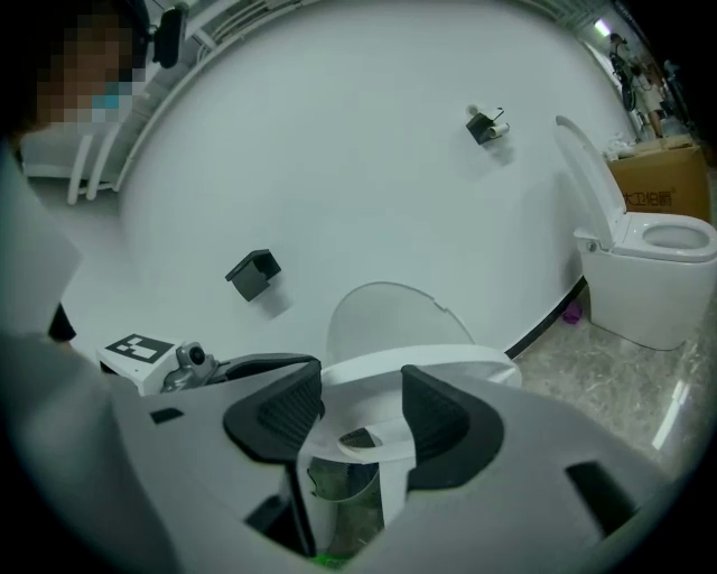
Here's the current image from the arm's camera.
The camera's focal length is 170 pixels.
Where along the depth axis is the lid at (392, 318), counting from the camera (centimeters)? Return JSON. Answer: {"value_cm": 35.8}
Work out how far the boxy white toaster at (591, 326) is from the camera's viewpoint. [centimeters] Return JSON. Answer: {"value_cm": null}
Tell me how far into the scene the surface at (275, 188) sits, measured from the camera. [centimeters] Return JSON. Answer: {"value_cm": 56.8}
